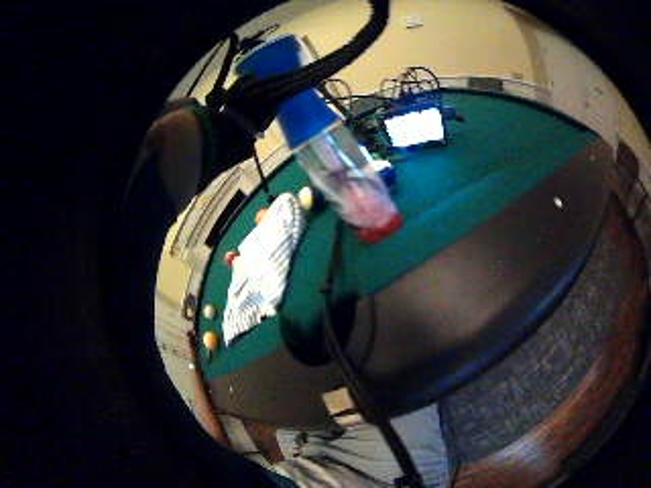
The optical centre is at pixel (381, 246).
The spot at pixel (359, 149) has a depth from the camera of 0.136 m.
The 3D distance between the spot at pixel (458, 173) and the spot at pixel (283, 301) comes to 0.359 m.
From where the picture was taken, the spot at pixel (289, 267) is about 0.274 m away.
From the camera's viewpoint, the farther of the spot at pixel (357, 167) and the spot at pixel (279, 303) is the spot at pixel (279, 303).
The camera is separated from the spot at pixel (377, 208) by 0.161 m.
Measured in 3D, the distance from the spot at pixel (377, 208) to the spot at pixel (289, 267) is 0.213 m.
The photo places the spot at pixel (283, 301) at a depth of 0.232 m.
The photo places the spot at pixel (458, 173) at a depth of 0.243 m.
